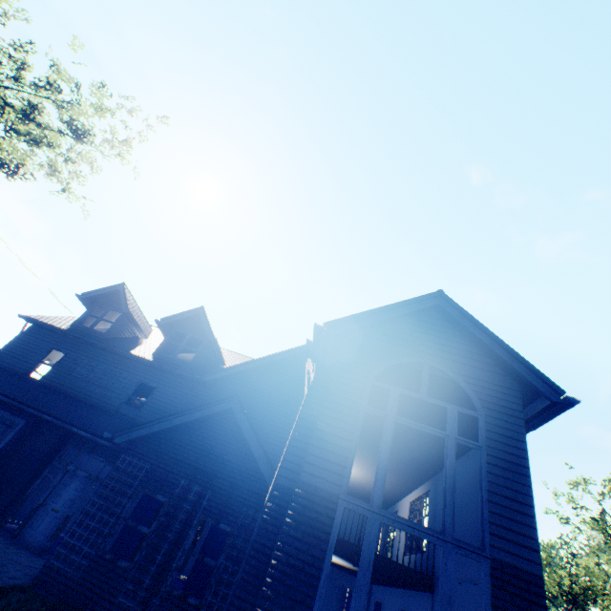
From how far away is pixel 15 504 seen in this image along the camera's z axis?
10469 mm

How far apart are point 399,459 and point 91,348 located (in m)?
14.7

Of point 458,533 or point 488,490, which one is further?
point 458,533

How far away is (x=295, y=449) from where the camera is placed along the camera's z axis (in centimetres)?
711

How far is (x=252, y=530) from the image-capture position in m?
8.10

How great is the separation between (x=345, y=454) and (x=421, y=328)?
3844mm

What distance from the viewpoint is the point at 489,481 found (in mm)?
5715

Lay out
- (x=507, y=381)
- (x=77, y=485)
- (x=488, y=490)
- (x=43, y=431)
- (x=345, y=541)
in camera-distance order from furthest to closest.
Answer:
(x=43, y=431) > (x=77, y=485) > (x=345, y=541) > (x=507, y=381) > (x=488, y=490)

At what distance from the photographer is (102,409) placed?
41.5 ft

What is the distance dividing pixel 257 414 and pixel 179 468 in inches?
158

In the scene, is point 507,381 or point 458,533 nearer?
point 507,381

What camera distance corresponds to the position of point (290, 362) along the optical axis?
14328mm

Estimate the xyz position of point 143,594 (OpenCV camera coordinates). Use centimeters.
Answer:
(-384, 685, 725)

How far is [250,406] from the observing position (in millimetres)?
12898

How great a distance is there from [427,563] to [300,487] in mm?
7515

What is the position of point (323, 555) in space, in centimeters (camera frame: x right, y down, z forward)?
(29, 406, 497)

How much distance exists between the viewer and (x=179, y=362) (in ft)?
47.4

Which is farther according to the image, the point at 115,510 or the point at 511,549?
the point at 115,510

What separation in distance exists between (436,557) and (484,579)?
6.25 metres

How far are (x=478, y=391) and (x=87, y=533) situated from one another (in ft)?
34.3

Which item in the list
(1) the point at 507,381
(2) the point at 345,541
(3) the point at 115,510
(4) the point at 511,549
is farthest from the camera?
(2) the point at 345,541

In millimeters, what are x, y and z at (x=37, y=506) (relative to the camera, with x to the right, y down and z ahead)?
(-9135, 6856, 10422)

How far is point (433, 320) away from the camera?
8242 millimetres
